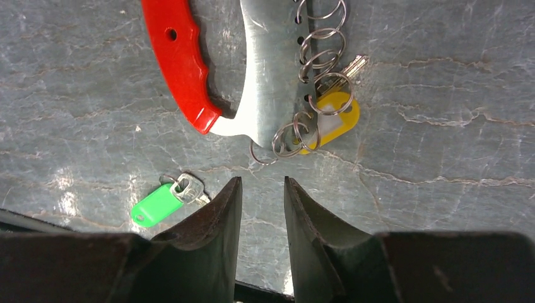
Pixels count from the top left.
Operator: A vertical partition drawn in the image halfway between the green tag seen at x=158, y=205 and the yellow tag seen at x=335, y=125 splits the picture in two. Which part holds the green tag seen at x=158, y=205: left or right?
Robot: Left
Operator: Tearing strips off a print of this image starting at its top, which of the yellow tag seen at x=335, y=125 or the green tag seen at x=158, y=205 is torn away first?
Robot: The yellow tag
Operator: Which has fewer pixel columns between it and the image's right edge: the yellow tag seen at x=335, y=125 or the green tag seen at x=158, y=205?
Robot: The yellow tag
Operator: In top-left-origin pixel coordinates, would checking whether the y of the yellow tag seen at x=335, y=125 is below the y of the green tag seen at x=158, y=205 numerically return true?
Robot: Yes
